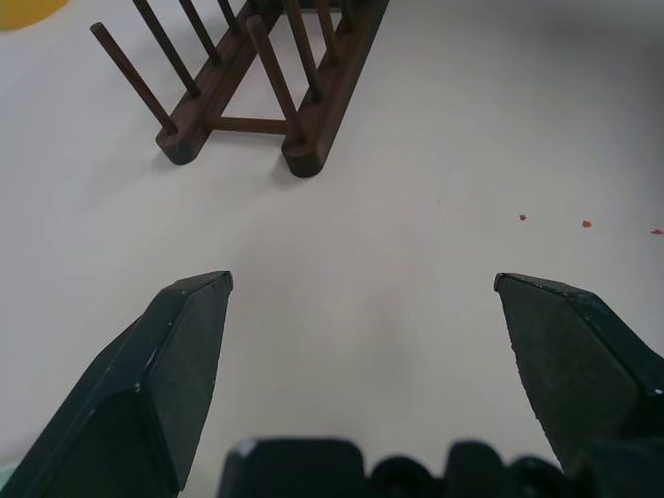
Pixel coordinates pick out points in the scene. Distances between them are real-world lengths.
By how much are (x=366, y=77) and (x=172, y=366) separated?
0.248 metres

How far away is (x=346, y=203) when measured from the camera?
22.1 cm

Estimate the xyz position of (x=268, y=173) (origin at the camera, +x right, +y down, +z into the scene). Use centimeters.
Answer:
(-3.8, -4.6, 24.6)

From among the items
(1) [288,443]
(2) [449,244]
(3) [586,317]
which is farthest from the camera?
(2) [449,244]

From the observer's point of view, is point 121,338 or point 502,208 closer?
point 121,338

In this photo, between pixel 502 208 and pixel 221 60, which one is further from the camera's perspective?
pixel 221 60

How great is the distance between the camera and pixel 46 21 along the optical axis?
427 millimetres

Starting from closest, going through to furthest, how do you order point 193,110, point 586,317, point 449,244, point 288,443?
point 288,443 < point 586,317 < point 449,244 < point 193,110

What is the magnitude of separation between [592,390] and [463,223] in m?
0.134

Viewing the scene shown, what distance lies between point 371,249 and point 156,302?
0.443 feet

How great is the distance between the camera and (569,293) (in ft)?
0.260

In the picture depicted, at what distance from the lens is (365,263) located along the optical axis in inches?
7.77

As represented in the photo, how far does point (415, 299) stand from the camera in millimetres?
181

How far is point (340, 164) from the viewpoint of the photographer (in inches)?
9.32

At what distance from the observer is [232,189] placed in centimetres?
24.6

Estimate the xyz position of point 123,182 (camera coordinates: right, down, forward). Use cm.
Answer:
(-13.9, -4.6, 27.2)

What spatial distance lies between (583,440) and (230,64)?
303 millimetres

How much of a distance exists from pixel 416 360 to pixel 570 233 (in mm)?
91

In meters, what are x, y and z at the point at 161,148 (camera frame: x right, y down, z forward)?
(-0.110, -0.066, 0.264)

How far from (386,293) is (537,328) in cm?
10.1

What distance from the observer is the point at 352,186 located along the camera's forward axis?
0.226m

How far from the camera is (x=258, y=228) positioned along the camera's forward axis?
8.87 inches

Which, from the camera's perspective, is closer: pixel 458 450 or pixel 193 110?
pixel 458 450
